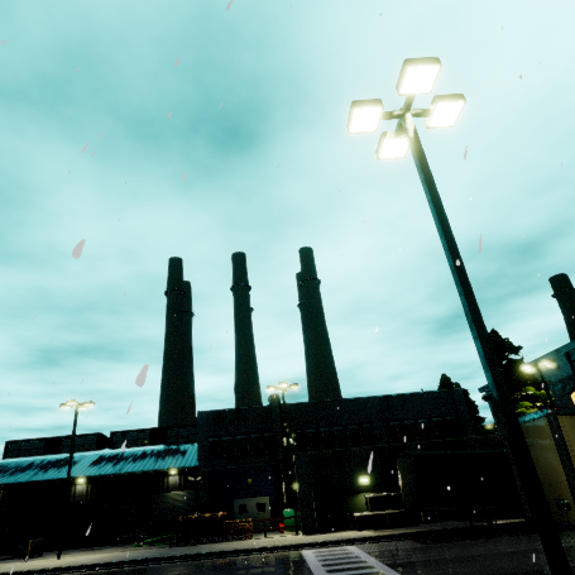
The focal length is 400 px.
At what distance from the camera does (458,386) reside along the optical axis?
6785 centimetres

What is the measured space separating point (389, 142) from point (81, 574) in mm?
24590

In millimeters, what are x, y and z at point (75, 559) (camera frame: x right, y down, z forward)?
(-13308, 16968, 24279)

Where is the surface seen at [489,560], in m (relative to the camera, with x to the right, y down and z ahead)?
(7.36, 10.04, 15.18)

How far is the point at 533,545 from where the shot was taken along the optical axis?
57.4 ft

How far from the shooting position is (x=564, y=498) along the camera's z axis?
10.6m

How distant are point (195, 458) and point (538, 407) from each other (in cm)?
3023

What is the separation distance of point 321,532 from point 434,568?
13.6 metres

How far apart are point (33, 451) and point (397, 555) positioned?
4356cm

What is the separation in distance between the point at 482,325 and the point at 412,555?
1541 centimetres

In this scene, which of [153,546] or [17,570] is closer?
[17,570]

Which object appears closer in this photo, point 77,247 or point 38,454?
point 77,247

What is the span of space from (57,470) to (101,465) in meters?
4.08

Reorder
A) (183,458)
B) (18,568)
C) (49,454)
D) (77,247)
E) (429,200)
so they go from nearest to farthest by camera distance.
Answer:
(77,247)
(429,200)
(18,568)
(183,458)
(49,454)

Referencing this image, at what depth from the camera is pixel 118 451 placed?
1647 inches

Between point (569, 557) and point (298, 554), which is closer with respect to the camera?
point (569, 557)

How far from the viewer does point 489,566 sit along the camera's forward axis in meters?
14.1

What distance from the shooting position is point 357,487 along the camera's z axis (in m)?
27.8

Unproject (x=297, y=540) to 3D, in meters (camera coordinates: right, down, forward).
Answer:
(0.51, 15.10, 24.00)

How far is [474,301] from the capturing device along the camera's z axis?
6.96m

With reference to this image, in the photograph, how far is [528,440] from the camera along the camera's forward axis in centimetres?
1198

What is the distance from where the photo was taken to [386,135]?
9.59 m

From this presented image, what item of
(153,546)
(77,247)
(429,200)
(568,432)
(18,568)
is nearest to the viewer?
(77,247)
